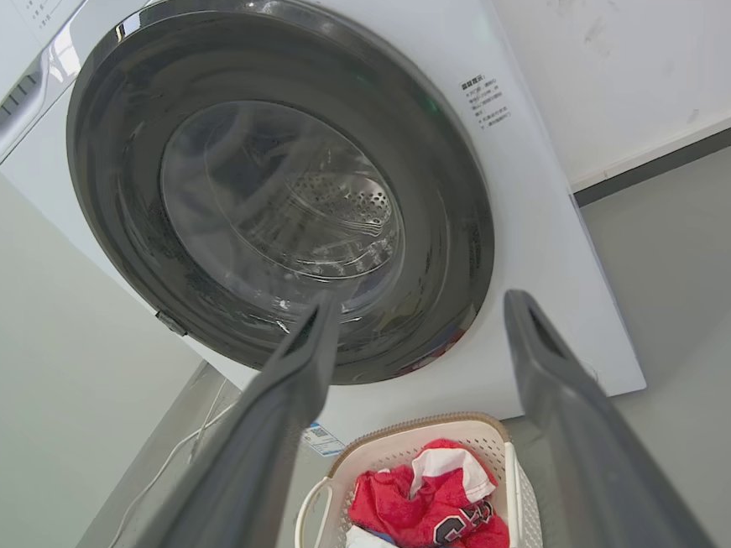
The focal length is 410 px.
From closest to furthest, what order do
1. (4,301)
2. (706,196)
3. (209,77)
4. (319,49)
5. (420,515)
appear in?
(319,49)
(209,77)
(420,515)
(706,196)
(4,301)

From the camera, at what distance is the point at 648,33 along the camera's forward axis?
756mm

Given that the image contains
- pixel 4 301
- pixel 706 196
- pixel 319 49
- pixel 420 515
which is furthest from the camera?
pixel 4 301

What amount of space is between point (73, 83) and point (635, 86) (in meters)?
0.963

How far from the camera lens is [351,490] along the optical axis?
637 millimetres

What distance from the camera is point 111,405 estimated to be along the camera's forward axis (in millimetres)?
1223

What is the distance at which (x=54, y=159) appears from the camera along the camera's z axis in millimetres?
527

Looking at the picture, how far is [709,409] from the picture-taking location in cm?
49.3

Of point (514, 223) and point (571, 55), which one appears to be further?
point (571, 55)

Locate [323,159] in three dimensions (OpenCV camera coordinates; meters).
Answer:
(-0.047, -0.131, 0.480)

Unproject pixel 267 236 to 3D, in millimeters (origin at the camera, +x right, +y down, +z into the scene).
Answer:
(-131, -51, 577)

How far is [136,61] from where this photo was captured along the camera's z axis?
394 mm

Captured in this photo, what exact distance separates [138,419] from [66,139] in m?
1.039

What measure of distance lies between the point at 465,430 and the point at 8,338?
1110 millimetres

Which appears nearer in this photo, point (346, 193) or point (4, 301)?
point (346, 193)

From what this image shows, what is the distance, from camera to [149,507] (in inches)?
44.96

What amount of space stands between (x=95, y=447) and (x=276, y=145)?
1106 millimetres

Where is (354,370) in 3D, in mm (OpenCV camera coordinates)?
(-16, 135, 585)

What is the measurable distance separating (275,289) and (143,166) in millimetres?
228

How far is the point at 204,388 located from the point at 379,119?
4.460ft

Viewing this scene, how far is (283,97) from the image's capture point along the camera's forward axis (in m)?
0.396

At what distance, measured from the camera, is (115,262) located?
1.844ft

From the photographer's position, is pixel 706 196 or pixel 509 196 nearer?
pixel 509 196
